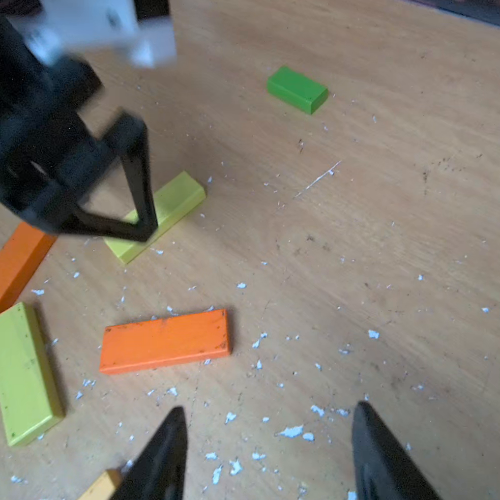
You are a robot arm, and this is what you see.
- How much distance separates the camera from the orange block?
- 239 mm
